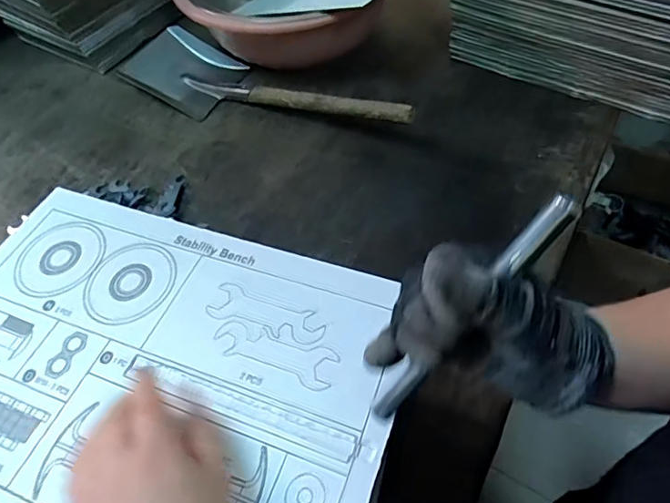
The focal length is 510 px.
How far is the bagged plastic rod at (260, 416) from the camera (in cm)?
34.4
